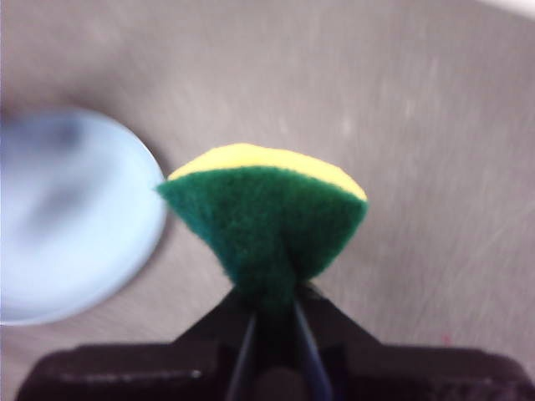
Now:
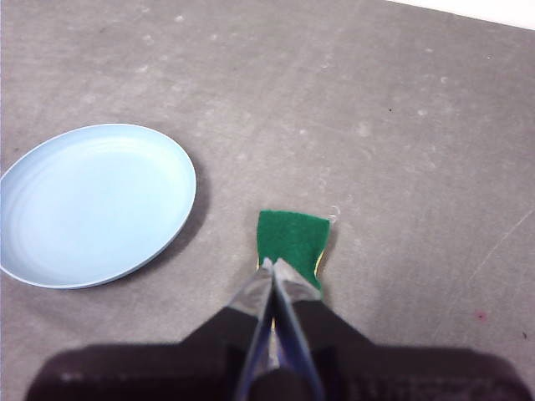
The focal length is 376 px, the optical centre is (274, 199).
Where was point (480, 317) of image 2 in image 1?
[446, 339]
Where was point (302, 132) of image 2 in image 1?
[281, 128]
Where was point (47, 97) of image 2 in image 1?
out of view
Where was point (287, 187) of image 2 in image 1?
hidden
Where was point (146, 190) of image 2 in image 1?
[107, 195]
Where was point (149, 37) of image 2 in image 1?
out of view
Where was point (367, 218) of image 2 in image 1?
hidden
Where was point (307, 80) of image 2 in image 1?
[288, 55]
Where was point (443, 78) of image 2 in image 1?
[434, 63]
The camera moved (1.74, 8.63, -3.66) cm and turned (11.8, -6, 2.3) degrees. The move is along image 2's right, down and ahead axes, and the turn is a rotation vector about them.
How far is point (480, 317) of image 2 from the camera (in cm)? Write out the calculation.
Same point in image 1: (446, 339)
Lens distortion: small
Without the rotation = (446, 339) rotated by (-11.8, 6, -2.3) degrees = (527, 439)
Shift in y = 439 - 317 = 122 px
Pixels from centre = 439 - 199 = 240 px
Depth = (focal length * move down - pixels from centre * move ahead) / shift = (376 * 8.63 - 240 * (-3.66)) / 122 = (3244.88 - (-878.4)) / 122 = 4123.28 / 122 = 33.8 cm
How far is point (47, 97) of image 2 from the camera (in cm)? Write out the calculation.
Same point in image 1: out of view, so can't triangulate
Estimated depth ≈ 50.2 cm
